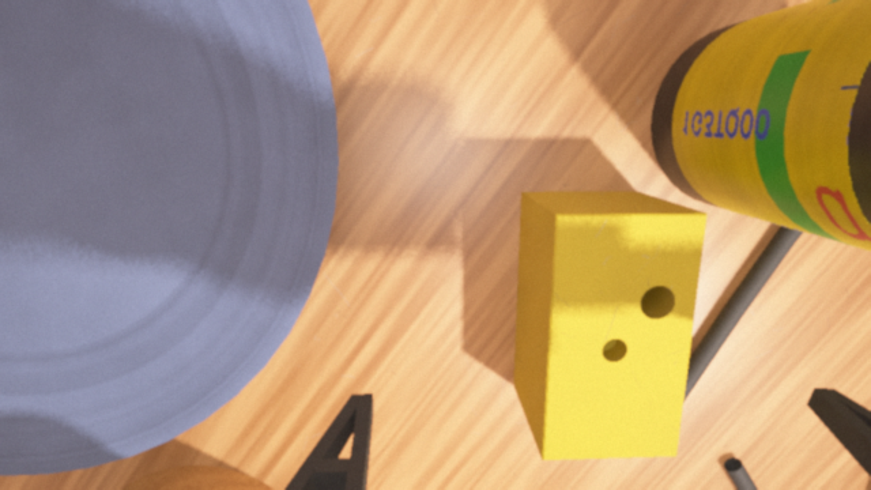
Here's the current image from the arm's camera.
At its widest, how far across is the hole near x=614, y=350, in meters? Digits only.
0.007
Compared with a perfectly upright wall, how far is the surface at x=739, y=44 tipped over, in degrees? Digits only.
0
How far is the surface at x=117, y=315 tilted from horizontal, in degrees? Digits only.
0
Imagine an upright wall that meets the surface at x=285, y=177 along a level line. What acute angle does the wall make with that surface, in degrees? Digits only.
69
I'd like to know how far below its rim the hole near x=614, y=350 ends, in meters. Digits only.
0.008
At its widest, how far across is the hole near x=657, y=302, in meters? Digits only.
0.010
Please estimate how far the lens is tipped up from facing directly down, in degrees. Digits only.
14
